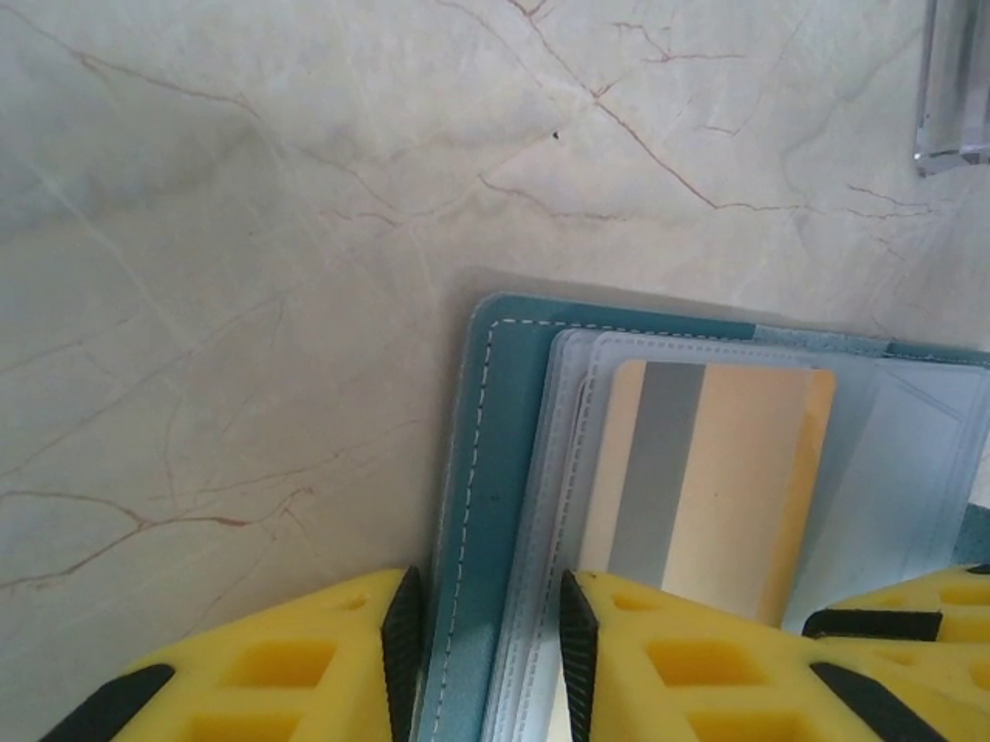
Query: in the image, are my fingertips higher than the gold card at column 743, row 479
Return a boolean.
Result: False
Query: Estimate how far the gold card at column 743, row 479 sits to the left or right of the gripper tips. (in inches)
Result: 1.9in to the right
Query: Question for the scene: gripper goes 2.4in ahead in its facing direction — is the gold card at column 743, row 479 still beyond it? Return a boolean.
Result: False
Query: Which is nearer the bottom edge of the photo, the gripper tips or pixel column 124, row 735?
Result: Pixel column 124, row 735
